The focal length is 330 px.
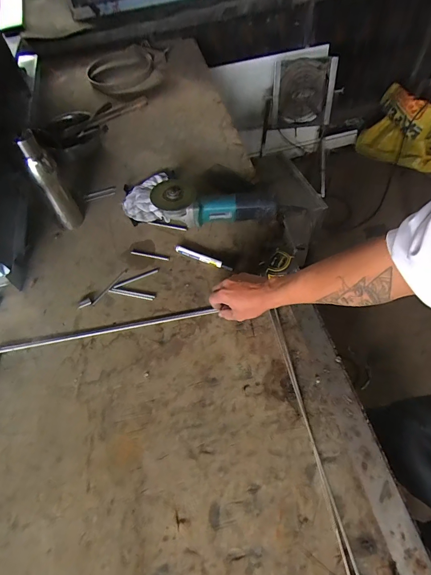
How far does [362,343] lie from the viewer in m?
1.432

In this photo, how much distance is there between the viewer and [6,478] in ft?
1.753

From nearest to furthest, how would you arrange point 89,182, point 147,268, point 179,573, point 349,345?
point 179,573, point 147,268, point 89,182, point 349,345

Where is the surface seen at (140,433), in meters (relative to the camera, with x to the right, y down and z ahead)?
(-0.125, 0.244, 0.558)

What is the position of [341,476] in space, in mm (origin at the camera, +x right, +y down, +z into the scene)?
(192, 288, 509)

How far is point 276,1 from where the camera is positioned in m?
1.526

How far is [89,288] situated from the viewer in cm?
72.6

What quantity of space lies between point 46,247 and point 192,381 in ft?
1.627

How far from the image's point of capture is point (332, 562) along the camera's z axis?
452mm

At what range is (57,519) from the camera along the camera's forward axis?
49.6cm

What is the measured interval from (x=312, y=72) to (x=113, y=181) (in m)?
1.194

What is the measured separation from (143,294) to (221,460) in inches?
14.11

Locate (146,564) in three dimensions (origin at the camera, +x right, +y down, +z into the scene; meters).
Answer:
(-0.096, 0.384, 0.463)

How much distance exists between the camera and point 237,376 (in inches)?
23.65

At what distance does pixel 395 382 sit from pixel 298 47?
1714 mm

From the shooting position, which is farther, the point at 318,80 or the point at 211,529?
the point at 318,80

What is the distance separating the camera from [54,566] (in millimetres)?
466

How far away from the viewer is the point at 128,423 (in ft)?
1.861

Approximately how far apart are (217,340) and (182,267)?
7.75 inches

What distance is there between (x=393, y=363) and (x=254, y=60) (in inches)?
62.82

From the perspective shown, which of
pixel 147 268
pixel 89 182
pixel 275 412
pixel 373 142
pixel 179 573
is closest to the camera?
pixel 179 573

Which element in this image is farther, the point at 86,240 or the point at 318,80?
the point at 318,80

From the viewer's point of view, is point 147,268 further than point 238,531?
Yes
